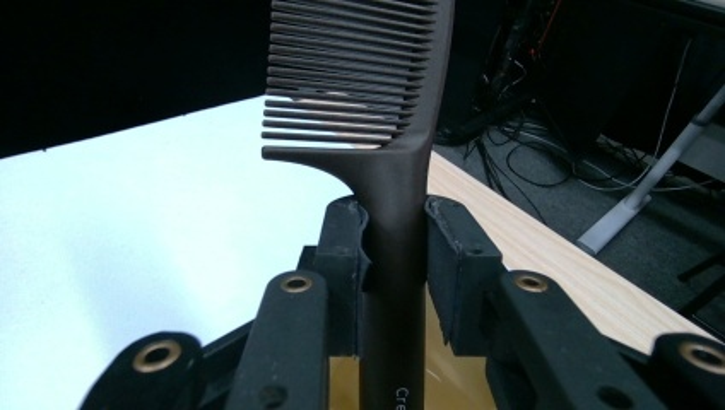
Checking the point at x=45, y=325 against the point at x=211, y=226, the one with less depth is the point at x=45, y=325.
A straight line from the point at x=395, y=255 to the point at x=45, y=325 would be 242mm long.
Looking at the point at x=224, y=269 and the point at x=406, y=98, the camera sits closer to the point at x=406, y=98.
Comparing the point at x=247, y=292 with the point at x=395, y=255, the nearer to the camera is the point at x=395, y=255.
